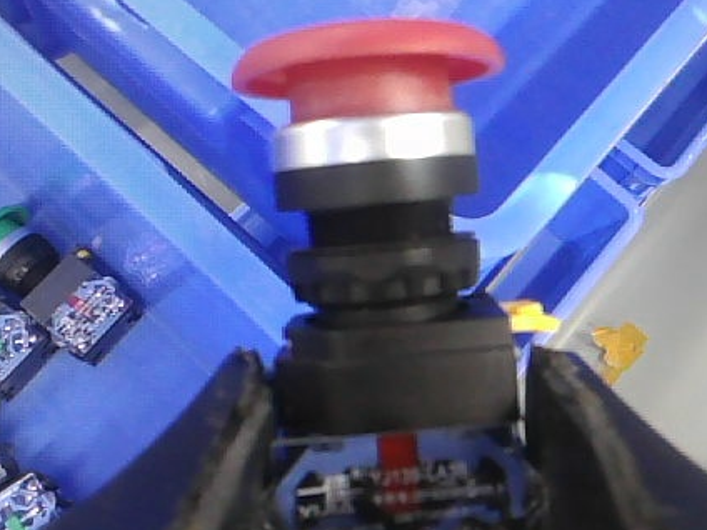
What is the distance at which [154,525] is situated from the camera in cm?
7.3

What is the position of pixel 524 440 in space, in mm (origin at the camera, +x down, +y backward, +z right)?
(24, -111, 23)

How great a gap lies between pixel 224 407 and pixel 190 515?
2.3 cm

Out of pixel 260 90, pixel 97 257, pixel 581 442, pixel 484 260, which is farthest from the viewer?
pixel 97 257

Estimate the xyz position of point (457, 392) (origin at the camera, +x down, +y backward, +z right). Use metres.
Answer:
(0.016, -0.104, 0.013)

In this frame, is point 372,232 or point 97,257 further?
point 97,257

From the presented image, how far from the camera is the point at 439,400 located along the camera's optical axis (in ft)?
0.339

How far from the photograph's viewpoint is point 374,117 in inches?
3.99

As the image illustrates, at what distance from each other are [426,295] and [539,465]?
2.6 centimetres

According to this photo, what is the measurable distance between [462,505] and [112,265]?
0.293 metres

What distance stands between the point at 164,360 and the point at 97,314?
42mm

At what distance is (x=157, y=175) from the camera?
0.264m

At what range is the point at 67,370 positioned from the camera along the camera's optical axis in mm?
390

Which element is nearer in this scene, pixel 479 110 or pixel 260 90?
pixel 260 90

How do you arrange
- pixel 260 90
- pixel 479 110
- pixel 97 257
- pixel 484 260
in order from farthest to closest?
pixel 479 110 > pixel 97 257 > pixel 484 260 > pixel 260 90

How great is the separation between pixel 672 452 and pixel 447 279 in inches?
1.37

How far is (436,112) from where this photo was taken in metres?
0.104

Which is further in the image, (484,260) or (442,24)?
(484,260)

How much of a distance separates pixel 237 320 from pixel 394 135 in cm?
18.5

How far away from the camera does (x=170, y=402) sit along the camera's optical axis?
39.2 centimetres

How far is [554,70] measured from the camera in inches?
18.40

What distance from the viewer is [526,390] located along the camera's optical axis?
0.360 feet

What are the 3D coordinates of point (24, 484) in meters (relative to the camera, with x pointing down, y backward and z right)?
(0.089, -0.350, -0.133)
